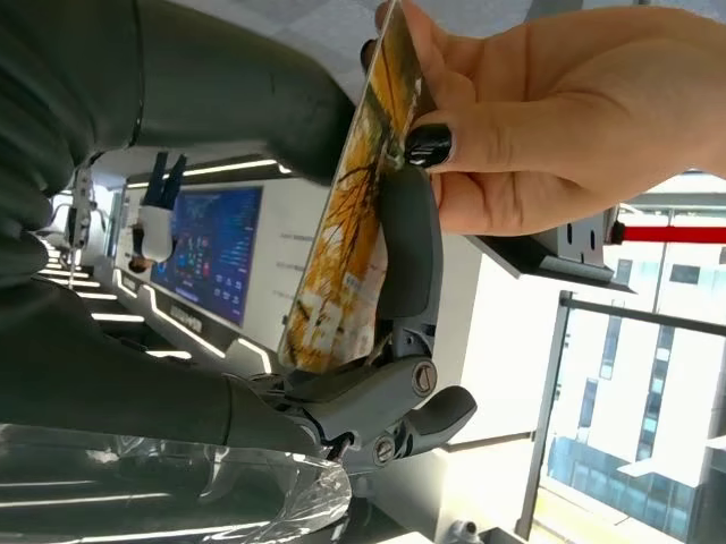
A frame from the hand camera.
Taking depth into account, what's the distance between the surface at (523, 256) and the surface at (477, 349)? In meters, please. 2.0
How far away does the surface at (557, 247) sit from the point where this was shot? In meters, please. 1.0
Quick sanity check: the surface at (463, 272) more than 1.9 meters out from the camera? yes
Quick one: depth of the surface at (448, 319)? In meters, please. 3.1
What is the distance between the surface at (463, 272) and the surface at (557, 247), measured point to point? In meters, please. 2.0
